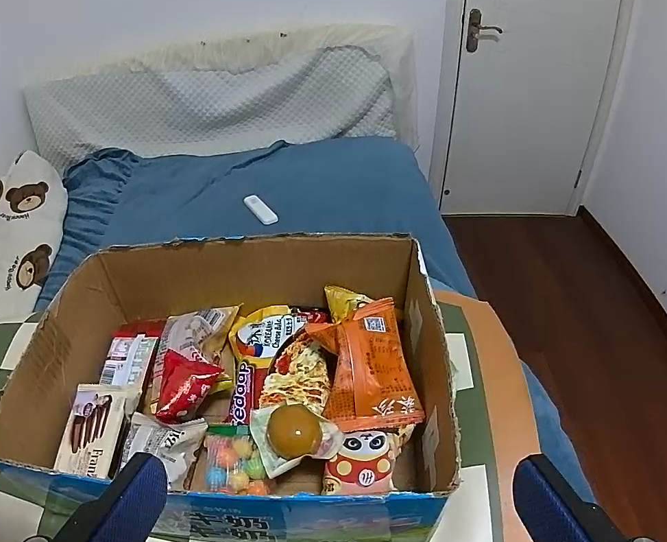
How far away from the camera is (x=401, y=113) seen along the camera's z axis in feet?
5.037

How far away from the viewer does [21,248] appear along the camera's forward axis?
101.8cm

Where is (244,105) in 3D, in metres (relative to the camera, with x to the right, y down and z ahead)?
(-0.318, -0.604, 1.435)

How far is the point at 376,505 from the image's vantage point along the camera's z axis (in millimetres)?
188

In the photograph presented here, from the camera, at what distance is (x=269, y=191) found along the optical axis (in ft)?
4.201

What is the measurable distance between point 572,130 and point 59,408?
2082 millimetres

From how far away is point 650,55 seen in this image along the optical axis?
4.083 ft

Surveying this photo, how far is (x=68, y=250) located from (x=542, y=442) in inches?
50.42

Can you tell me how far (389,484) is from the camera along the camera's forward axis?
246 mm

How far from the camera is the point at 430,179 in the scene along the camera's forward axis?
6.003ft

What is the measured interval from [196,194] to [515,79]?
132.3 cm

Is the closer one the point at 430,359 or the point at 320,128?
the point at 430,359

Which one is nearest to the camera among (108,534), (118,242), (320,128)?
(108,534)

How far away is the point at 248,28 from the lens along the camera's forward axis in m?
1.315

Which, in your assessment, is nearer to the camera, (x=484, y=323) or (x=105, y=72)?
(x=484, y=323)

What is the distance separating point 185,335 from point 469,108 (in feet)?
5.268

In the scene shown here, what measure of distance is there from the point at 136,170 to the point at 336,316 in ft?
4.307

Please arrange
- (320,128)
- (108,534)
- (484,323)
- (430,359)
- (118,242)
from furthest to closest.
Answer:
(320,128)
(118,242)
(484,323)
(430,359)
(108,534)

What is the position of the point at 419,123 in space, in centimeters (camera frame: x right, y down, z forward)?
(34.2, -60.9, 163.5)

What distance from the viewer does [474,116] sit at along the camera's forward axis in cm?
163.4

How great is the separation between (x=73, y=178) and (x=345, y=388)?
4.998 feet

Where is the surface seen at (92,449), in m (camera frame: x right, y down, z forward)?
(-0.197, 0.136, 0.280)

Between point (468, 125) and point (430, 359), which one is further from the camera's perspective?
point (468, 125)
